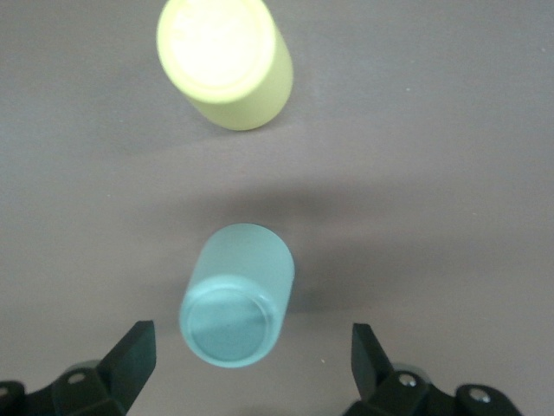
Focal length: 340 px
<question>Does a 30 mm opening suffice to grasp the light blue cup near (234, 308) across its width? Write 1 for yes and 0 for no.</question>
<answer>0</answer>
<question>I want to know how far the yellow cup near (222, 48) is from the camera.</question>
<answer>Judging by eye, the yellow cup near (222, 48) is 154 mm from the camera.</answer>
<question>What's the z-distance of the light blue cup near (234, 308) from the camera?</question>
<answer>The light blue cup near (234, 308) lies at roughly 180 mm from the camera.</answer>
